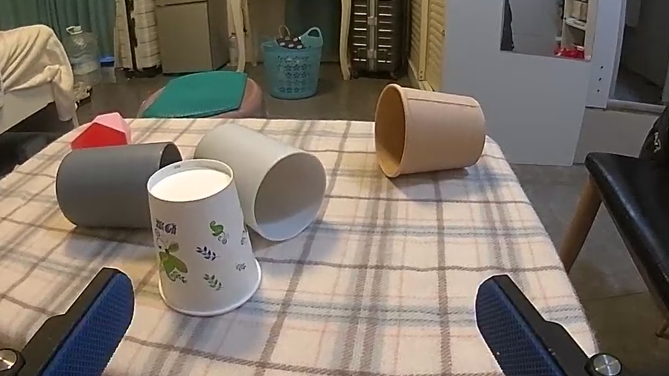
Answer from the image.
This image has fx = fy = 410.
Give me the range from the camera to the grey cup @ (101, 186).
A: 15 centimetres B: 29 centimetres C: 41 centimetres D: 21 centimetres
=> B: 29 centimetres
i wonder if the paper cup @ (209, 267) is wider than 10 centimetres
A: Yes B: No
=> B: No
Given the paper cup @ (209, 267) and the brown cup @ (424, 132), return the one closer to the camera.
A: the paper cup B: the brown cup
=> A: the paper cup
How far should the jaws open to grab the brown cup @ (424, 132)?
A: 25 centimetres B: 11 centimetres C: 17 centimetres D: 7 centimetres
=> D: 7 centimetres
